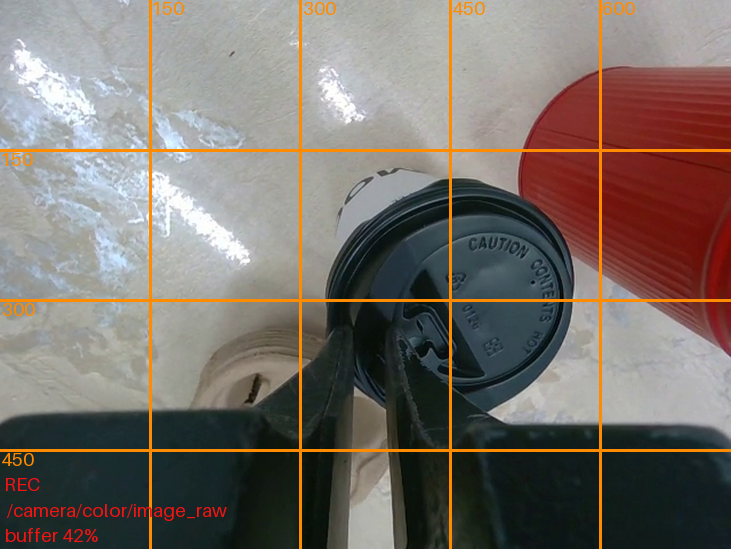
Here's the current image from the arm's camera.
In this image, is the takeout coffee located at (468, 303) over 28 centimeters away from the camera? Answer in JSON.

{"estimate": false}

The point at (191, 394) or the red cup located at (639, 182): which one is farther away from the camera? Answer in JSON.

{"estimate": "point at (191, 394)"}

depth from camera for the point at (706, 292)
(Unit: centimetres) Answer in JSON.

{"estimate_cm": 14.4}

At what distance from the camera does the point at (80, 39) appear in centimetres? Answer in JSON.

{"estimate_cm": 19.7}

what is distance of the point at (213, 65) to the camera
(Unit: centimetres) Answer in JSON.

{"estimate_cm": 21.0}

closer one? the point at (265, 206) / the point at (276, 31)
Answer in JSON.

{"estimate": "point at (276, 31)"}

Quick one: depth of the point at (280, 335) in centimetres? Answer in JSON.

{"estimate_cm": 22.2}

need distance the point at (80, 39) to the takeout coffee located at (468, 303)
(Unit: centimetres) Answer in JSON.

{"estimate_cm": 20.4}

